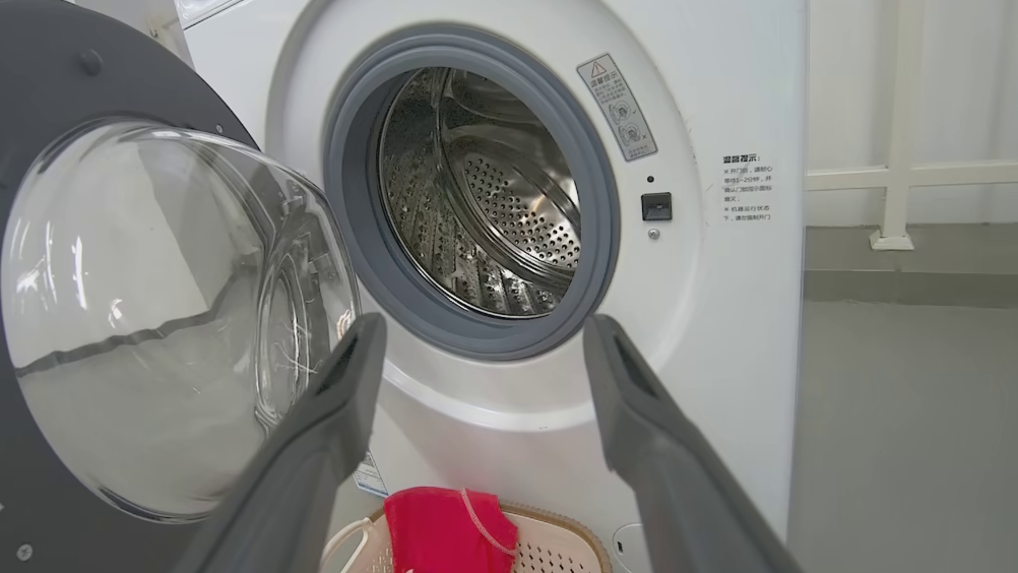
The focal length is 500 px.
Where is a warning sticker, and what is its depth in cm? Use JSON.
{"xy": [597, 71], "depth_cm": 36.2}
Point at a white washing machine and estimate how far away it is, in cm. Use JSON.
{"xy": [507, 51], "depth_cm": 38.9}
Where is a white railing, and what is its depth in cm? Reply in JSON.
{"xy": [900, 175], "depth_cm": 99.2}
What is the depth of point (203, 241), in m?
0.354
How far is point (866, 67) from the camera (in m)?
1.047
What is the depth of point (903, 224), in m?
1.021
